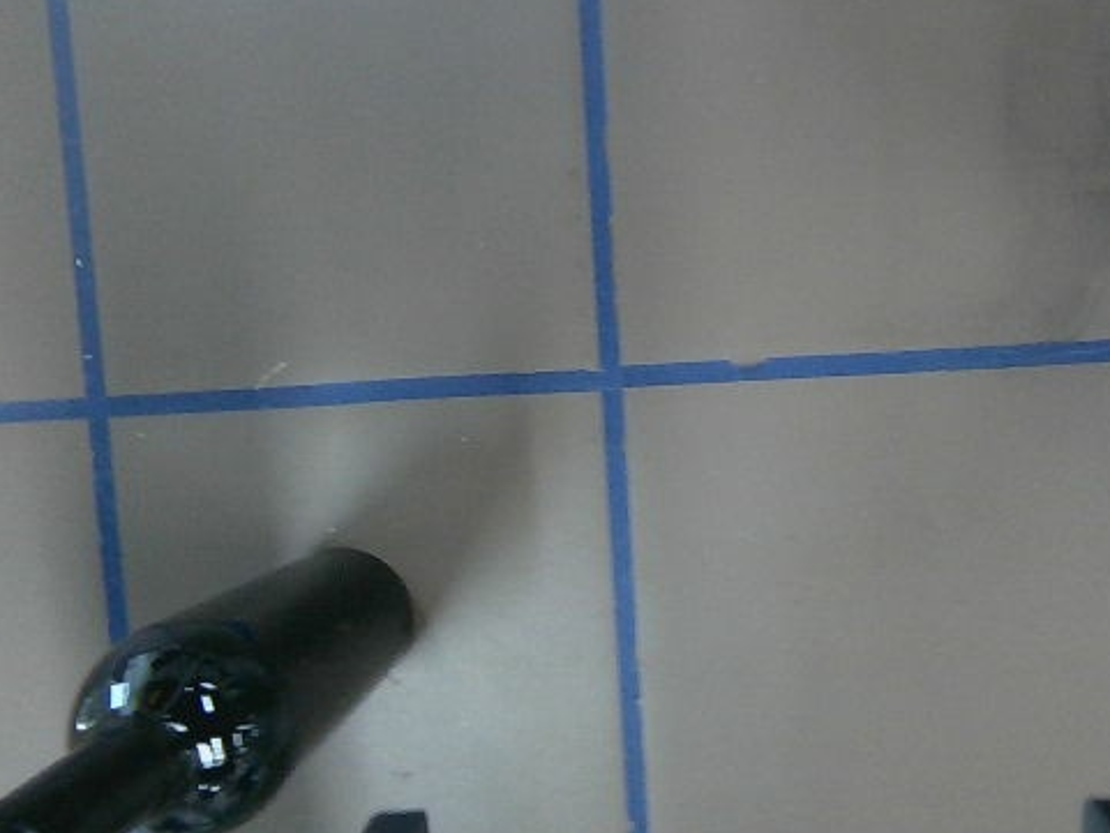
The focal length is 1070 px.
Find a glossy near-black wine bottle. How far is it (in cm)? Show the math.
Location: (199, 711)
Endpoints: (90, 671), (248, 817)
Size in pixels = √((248 − 90)² + (817 − 671)²) = 215 px
Actual size ≈ 6.9 cm
Distance from the camera = focal length × actual size ÷ size in pixels = 1070 × 6.9 ÷ 215 = 34.3 cm
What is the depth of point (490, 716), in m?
0.497
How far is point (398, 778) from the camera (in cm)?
50.2
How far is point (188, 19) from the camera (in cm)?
47.7
